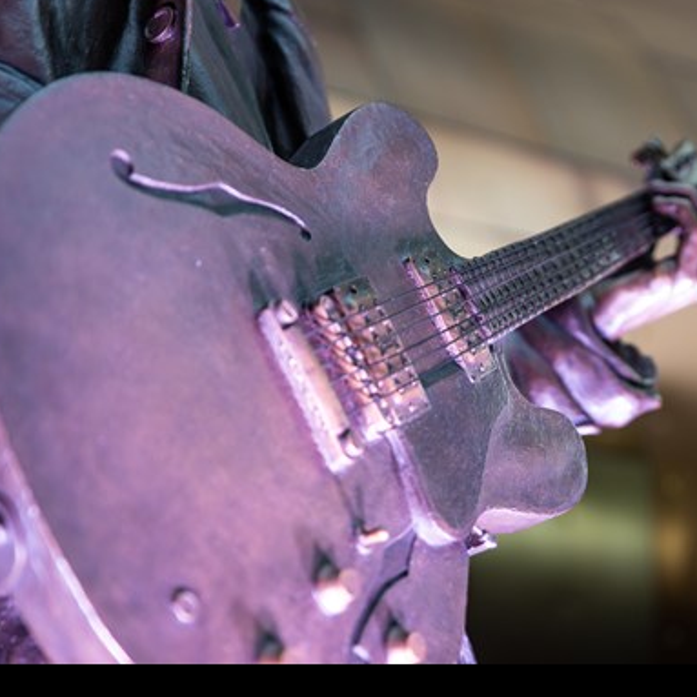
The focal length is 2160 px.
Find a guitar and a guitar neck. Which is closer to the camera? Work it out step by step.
Guitar: at (235, 379), depth ≈ 133.1 cm
Guitar neck: at (557, 264), depth ≈ 172.9 cm
Compare the depths: 133.1 < 172.9
Answer: guitar
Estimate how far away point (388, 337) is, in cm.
144.6
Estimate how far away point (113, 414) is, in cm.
125.6
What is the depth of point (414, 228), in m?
1.543
